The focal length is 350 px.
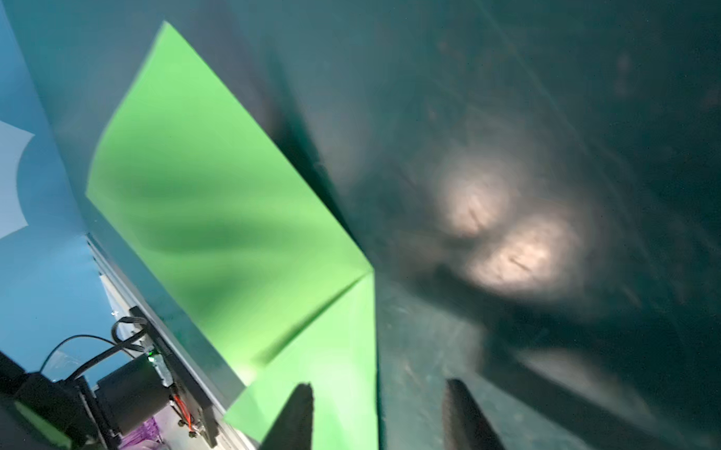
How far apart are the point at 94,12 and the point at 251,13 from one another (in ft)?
0.550

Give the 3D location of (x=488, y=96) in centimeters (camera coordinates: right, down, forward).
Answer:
(2.7, -2.5, 7.2)

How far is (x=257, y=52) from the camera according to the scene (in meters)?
0.116

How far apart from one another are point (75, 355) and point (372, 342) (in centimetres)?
76.7

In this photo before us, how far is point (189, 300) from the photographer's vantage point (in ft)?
0.543

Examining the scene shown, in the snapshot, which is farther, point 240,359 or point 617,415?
point 240,359

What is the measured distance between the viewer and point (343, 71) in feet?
0.312

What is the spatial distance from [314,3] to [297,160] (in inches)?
1.86

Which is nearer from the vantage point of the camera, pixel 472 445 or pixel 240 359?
pixel 472 445

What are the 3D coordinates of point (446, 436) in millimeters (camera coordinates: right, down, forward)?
(23, 53, 98)

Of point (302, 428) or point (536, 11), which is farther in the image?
point (302, 428)

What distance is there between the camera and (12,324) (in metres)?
0.577

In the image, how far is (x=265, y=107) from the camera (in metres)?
0.123

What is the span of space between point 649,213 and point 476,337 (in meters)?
0.052

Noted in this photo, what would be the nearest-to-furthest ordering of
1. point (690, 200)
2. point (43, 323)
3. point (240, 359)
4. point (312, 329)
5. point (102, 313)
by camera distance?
1. point (690, 200)
2. point (312, 329)
3. point (240, 359)
4. point (43, 323)
5. point (102, 313)

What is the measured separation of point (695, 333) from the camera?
0.063 m

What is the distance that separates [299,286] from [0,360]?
0.527 ft

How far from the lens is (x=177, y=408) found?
0.470 metres

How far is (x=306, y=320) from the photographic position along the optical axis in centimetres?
14.3

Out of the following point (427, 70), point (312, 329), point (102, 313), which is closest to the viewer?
point (427, 70)

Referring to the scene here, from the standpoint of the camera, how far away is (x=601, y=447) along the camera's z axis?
3.31 inches

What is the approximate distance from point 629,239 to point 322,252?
0.090 metres

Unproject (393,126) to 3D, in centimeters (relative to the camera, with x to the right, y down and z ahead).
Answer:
(0.9, -2.5, 9.1)
